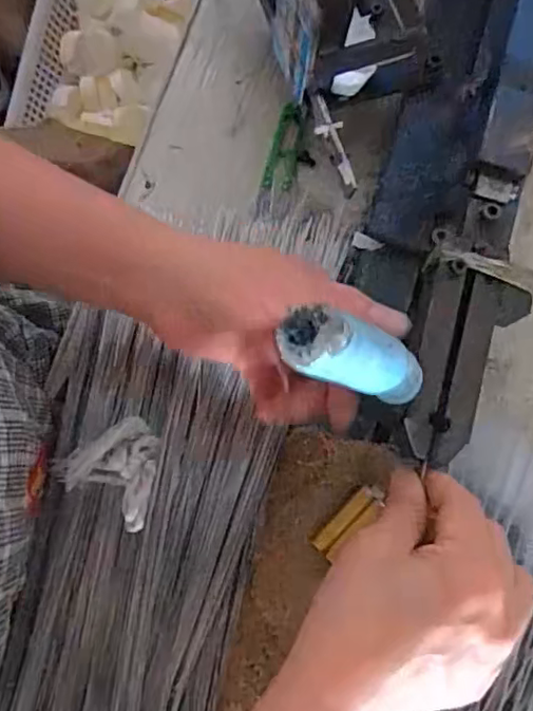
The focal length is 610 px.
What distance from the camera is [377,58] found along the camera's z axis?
401 millimetres

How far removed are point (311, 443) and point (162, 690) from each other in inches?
6.93

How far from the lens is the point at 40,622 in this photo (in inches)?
14.76

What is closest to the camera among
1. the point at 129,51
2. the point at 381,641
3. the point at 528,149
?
the point at 381,641

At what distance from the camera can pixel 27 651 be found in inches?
14.58

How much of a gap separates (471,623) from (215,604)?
19.3 centimetres

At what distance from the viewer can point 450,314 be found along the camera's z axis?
32.2 centimetres

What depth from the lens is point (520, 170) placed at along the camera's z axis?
1.112 ft

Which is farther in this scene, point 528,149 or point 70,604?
point 70,604

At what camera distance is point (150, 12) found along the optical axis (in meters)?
0.759

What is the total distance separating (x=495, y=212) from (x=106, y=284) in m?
0.209

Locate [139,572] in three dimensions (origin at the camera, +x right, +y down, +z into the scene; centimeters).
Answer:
(-8.1, 13.8, 39.1)

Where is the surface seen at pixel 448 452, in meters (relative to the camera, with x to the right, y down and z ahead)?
(0.088, 0.047, 0.303)

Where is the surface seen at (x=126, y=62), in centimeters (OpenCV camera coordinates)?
(-18.5, -38.3, 79.4)

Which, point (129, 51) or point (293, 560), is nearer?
point (293, 560)

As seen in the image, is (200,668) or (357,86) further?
(357,86)

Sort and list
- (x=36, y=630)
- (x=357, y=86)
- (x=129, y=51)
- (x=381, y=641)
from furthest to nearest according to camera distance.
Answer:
(x=129, y=51) → (x=357, y=86) → (x=36, y=630) → (x=381, y=641)

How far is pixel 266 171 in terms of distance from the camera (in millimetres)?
505

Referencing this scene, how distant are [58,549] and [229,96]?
1.244 feet

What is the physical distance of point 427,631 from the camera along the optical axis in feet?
0.774

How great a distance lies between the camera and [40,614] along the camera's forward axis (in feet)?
1.233

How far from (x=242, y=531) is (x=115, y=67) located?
661mm

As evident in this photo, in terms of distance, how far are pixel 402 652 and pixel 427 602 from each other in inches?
0.82
